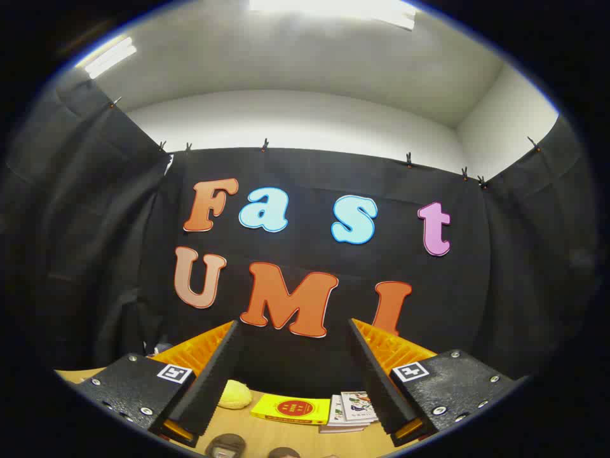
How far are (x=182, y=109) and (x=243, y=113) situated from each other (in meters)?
1.021

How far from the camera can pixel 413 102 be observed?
1651 millimetres

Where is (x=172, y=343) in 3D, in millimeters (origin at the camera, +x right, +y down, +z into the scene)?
(-682, 678, 757)

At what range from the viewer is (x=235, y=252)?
2.916 ft

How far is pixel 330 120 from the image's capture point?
1680mm

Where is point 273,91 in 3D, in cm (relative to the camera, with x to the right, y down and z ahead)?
(-33.3, -182.5, 187.6)

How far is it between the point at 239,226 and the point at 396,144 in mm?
1565

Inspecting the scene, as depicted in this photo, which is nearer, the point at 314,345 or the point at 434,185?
the point at 314,345

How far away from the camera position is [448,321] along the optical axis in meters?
0.683

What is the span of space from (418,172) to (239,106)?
1907 mm

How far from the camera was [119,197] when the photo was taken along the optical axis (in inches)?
31.24

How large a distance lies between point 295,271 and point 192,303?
1.729 ft

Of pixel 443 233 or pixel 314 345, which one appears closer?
pixel 314 345

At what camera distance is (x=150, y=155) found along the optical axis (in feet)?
3.332

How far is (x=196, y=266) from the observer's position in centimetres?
88.1

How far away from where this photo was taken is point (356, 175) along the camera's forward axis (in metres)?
1.002

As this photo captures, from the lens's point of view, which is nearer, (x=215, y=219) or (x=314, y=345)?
(x=314, y=345)
